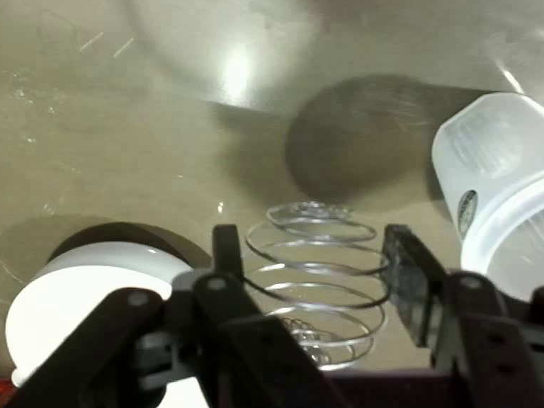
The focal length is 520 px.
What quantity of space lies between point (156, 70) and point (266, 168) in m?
0.099

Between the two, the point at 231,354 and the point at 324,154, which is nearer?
the point at 231,354

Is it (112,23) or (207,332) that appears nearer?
(207,332)

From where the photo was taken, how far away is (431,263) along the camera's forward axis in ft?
0.475

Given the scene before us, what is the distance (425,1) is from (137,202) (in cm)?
23.0

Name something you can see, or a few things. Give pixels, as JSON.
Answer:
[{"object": "silver blending ball", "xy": [316, 283]}, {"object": "clear bottle", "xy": [525, 164]}]

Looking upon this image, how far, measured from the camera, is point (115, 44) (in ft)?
1.053

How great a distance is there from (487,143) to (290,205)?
0.451ft

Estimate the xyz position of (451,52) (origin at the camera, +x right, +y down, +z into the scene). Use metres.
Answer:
(0.105, -0.090, 0.321)

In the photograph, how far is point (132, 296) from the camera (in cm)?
11.4

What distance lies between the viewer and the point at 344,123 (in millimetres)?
345

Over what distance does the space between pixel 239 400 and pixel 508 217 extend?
169 millimetres

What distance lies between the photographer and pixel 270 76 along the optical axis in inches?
12.98

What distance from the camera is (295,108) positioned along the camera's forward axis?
340 mm

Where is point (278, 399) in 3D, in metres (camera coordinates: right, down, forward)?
(0.001, 0.030, 0.081)

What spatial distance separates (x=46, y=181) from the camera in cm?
37.3

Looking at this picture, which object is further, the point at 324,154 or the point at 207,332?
the point at 324,154

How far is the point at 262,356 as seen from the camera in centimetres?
9.2
